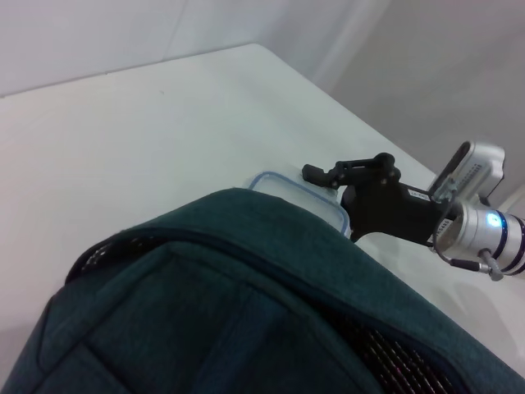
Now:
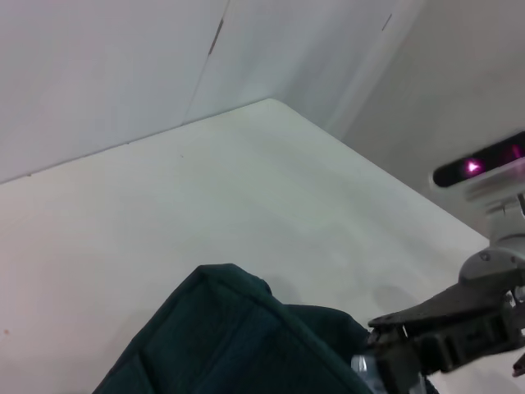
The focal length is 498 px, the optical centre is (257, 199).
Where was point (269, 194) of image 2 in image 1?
[249, 136]
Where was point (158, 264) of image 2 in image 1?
[134, 194]
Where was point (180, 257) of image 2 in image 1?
[157, 189]
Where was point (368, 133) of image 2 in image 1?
[352, 91]
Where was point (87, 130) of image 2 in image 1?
[63, 55]
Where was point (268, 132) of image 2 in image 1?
[250, 76]
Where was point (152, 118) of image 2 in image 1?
[131, 50]
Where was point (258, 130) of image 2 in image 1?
[241, 73]
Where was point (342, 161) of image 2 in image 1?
[324, 110]
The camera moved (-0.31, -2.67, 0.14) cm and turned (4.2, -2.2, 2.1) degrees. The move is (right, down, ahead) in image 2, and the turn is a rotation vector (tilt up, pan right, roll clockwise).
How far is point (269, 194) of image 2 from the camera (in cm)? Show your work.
In image 1: (249, 136)
Lens distortion: small
Corrected for the turn = (249, 136) rotated by (-4.2, 2.2, -2.1) degrees = (266, 173)
Shift in y = 173 - 194 = -21 px
Pixels from centre = 173 - 199 = -26 px
Depth = (focal length * move down - pixels from centre * move ahead) / shift = (498 * (-2.67) - (-26) * 0.14) / (-21) = (-1329.66 - (-3.64)) / (-21) = -1326.02 / (-21) = 63.1 cm
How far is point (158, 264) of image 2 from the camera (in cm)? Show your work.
In image 1: (134, 194)
Lens distortion: small
Corrected for the turn = (134, 194) rotated by (-4.2, 2.2, -2.1) degrees = (154, 235)
Shift in y = 235 - 264 = -29 px
Pixels from centre = 235 - 199 = 36 px
Depth = (focal length * move down - pixels from centre * move ahead) / shift = (498 * (-2.67) - 36 * 0.14) / (-29) = (-1329.66 - 5.04) / (-29) = -1334.7 / (-29) = 46.0 cm
